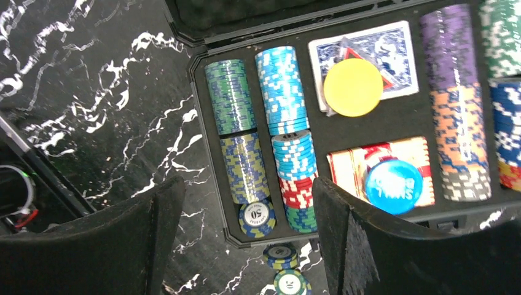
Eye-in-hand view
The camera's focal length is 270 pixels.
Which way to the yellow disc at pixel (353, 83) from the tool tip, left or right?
right
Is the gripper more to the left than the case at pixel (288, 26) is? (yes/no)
yes
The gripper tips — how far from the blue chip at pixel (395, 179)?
roughly 15.6 centimetres
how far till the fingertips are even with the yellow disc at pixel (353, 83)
roughly 10.9 centimetres
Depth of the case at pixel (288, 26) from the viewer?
roughly 25.1 centimetres
